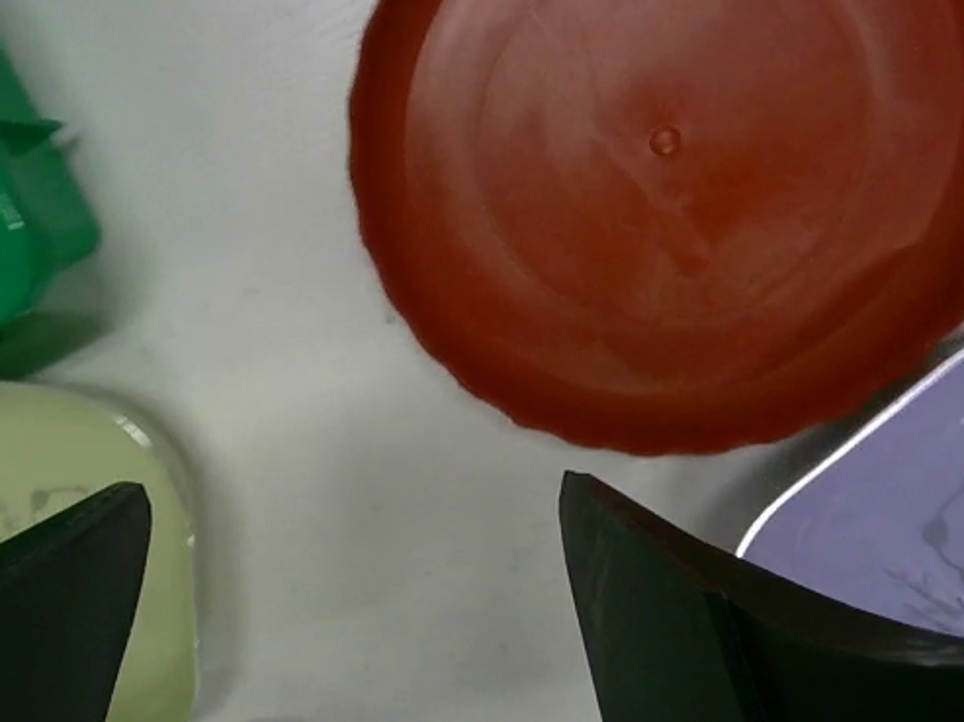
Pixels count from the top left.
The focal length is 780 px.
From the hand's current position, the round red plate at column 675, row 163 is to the right.
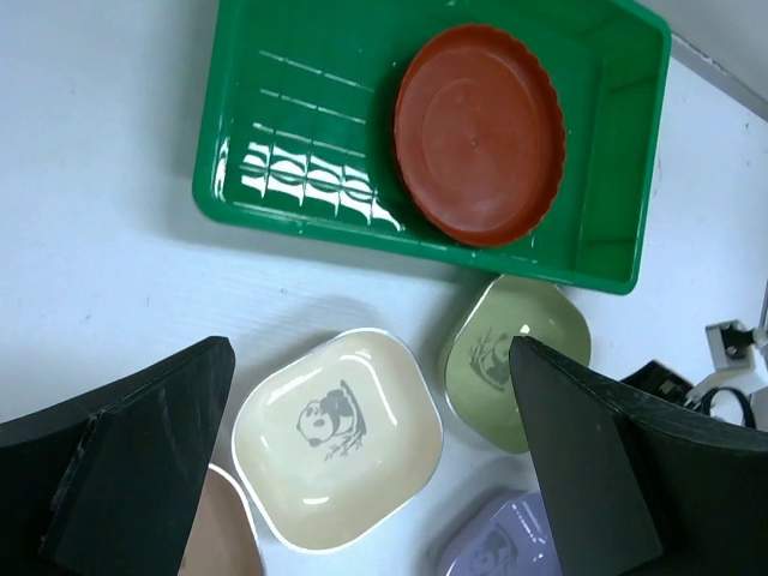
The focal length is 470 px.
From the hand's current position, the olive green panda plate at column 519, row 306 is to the right.
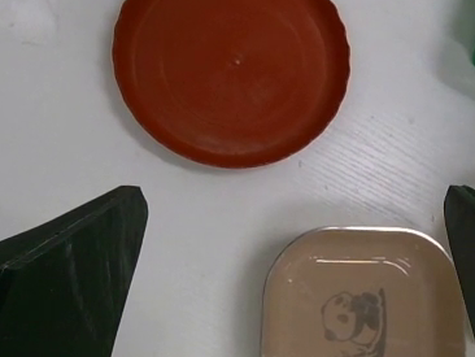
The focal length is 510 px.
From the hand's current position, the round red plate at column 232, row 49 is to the left.
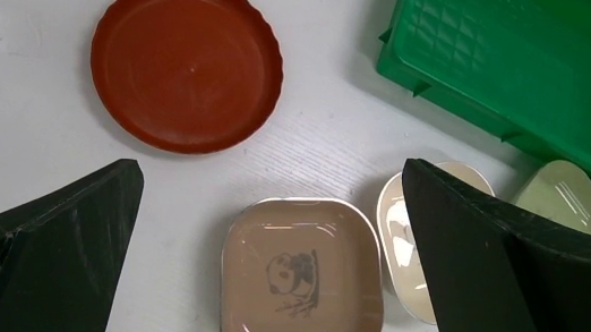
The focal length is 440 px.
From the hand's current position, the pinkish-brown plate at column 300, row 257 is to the right.
